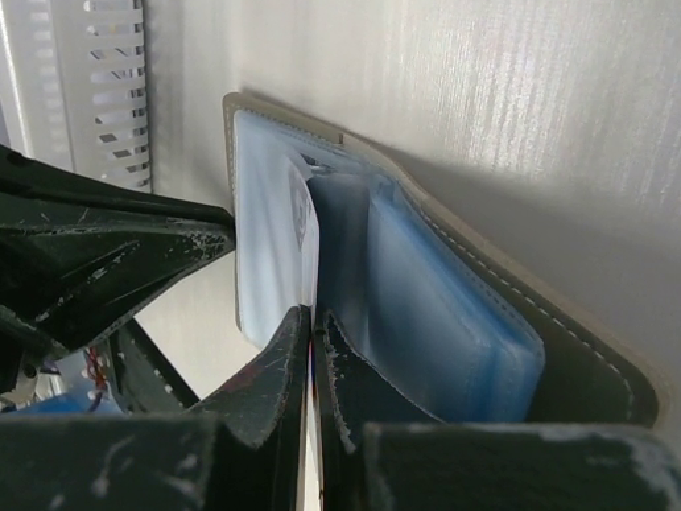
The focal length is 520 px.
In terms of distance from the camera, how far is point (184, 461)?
0.104 feet

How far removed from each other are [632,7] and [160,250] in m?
0.166

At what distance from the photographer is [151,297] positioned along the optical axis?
0.208 m

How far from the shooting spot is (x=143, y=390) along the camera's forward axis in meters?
0.404

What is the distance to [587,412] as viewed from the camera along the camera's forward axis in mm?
109

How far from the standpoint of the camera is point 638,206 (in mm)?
90

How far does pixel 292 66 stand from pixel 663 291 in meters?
0.113

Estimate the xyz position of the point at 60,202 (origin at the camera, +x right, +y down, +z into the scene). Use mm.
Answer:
(-96, -18, 173)

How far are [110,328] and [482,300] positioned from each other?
0.523ft

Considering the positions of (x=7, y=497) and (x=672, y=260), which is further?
(x=672, y=260)

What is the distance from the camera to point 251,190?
0.578 ft

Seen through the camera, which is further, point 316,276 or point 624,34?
point 316,276

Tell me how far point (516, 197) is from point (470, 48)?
0.032m

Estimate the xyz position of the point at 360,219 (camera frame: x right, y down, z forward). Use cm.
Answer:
(0.5, -1.0, 14.1)

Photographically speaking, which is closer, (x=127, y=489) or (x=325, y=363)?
(x=127, y=489)

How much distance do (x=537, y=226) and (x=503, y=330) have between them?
2.2cm

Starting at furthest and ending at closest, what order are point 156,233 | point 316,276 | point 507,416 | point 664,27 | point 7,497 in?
point 156,233, point 316,276, point 507,416, point 664,27, point 7,497

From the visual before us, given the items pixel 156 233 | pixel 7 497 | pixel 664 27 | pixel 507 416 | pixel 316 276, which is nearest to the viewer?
pixel 7 497

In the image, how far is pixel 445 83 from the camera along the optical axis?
0.113 meters

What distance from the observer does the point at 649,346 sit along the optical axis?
9.5 centimetres

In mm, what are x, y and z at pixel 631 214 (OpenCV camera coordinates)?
(51, -7, 91)

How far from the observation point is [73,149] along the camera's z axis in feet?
0.704

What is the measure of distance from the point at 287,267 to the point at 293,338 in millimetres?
62
